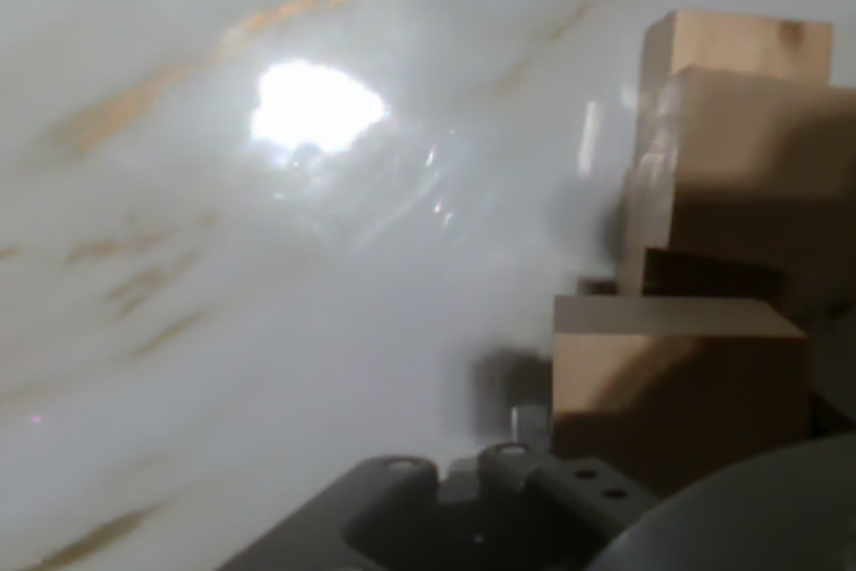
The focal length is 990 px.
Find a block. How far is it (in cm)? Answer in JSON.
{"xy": [683, 372], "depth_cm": 17.2}
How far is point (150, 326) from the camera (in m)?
0.344
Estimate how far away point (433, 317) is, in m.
0.348
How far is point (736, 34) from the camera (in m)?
0.298
